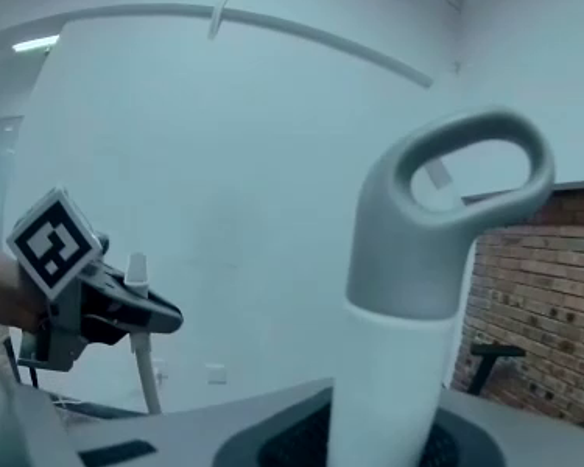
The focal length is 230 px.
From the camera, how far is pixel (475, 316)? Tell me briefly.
In this image, the depth of pixel (475, 316) is roughly 94.1 cm.
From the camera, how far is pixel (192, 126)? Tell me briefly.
In this image, the depth of pixel (192, 126) is roughly 104.8 cm.
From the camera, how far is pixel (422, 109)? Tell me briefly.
In this image, the depth of pixel (422, 109) is roughly 115.5 cm.
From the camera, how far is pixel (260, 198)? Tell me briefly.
In this image, the depth of pixel (260, 198) is roughly 108.2 cm.
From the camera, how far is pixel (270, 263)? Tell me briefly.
In this image, the depth of pixel (270, 263) is roughly 108.9 cm.
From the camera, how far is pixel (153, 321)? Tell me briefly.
In this image, the depth of pixel (153, 321) is roughly 24.3 cm.
